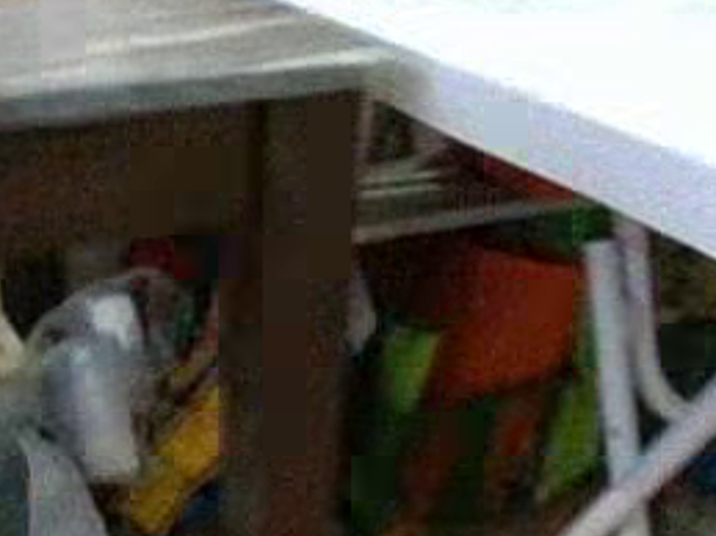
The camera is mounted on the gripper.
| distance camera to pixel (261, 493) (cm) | 76 |
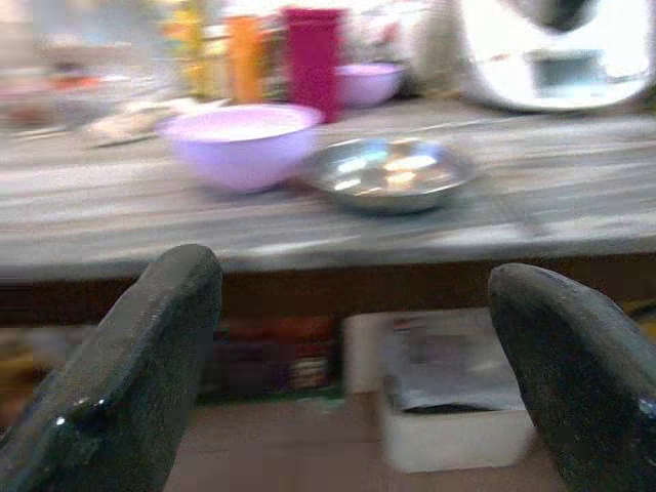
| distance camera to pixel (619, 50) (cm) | 65 |
